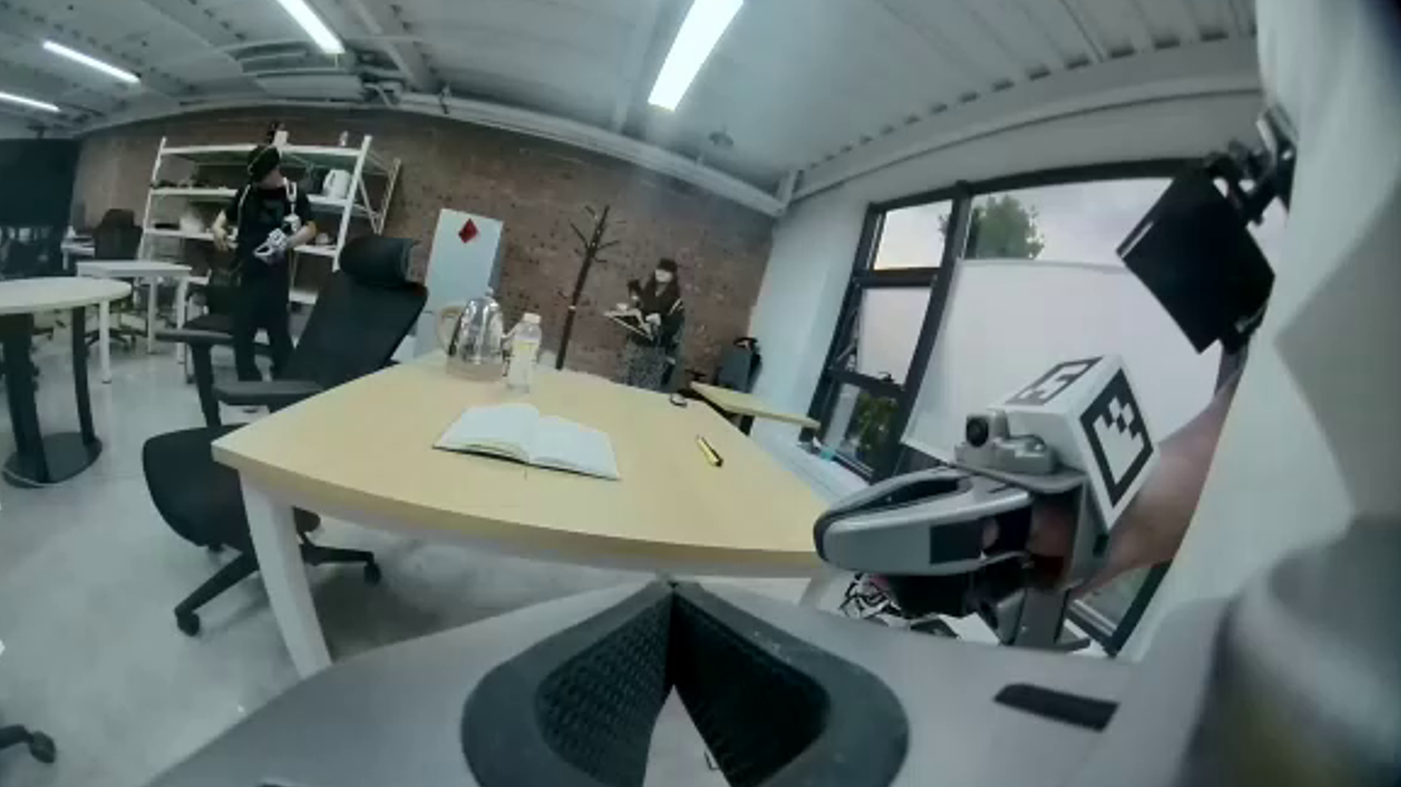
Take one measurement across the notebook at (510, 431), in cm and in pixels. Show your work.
Physical size ≈ 27.4 cm
Edge pixels: (454, 421), (612, 450)
Size in pixels = √((612 − 454)² + (450 − 421)²) = 161 px
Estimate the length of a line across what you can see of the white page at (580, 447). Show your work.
Physical size ≈ 13.4 cm
Edge pixels: (535, 439), (614, 453)
Size in pixels = √((614 − 535)² + (453 − 439)²) = 80 px
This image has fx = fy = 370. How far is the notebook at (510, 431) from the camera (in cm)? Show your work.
Distance from the camera = focal length × physical size / size in pixels = 370 × 27.4 / 161 = 63.0 cm
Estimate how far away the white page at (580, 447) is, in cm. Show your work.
Distance from the camera = focal length × physical size / size in pixels = 370 × 13.4 / 80 = 62.0 cm
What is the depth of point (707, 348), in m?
3.909
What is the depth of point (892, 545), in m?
0.152
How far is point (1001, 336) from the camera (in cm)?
166.9
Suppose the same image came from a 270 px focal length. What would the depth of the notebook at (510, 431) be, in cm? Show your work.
Distance from the camera = focal length × physical size / size in pixels = 270 × 27.4 / 161 = 46.0 cm
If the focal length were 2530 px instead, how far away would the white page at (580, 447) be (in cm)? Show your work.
Distance from the camera = focal length × physical size / size in pixels = 2530 × 13.4 / 80 = 423.8 cm
